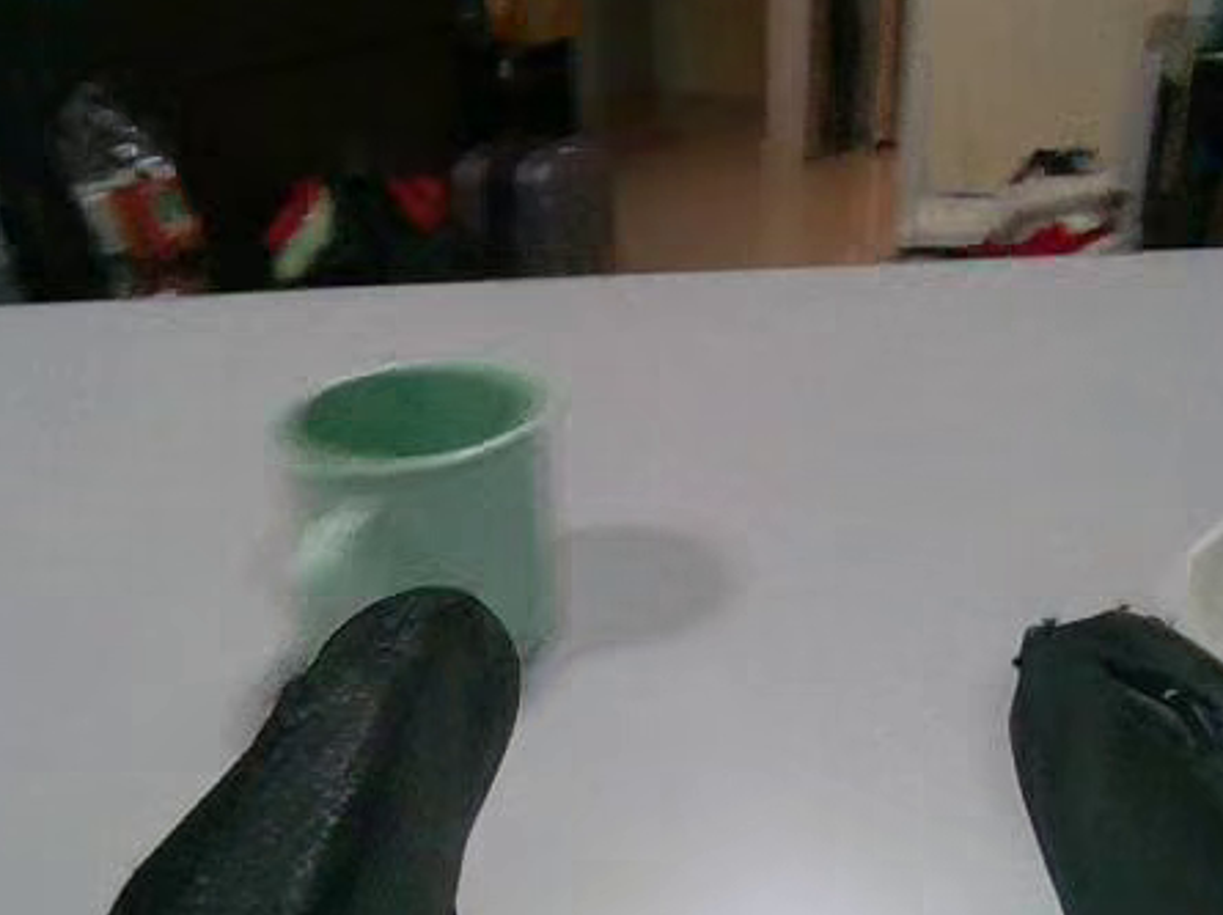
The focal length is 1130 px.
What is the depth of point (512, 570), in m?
0.36
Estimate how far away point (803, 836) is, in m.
0.30
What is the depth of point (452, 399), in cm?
37.2
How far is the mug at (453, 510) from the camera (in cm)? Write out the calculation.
Actual size ≈ 7.4 cm
Edge pixels: (296, 519), (544, 506)
Size in pixels = sqrt((544 - 296)^2 + (519 - 506)^2) = 248 px
Depth = focal length * actual size / size in pixels = 1130 * 7.4 / 248 = 33.7 cm
